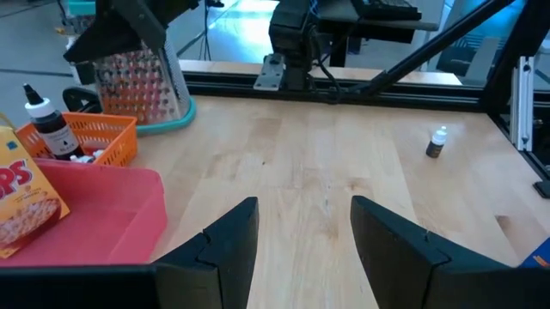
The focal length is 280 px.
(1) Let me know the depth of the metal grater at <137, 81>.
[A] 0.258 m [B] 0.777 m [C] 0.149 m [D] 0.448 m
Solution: [D] 0.448 m
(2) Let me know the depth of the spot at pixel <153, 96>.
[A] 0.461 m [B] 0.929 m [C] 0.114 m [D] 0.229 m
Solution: [A] 0.461 m
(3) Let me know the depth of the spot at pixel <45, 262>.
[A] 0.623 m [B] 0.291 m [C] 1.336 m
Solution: [B] 0.291 m
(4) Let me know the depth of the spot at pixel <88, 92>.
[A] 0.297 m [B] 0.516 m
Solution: [B] 0.516 m
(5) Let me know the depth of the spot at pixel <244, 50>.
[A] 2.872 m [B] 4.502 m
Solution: [A] 2.872 m
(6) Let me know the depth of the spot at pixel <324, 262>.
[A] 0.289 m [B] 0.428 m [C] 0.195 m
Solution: [A] 0.289 m
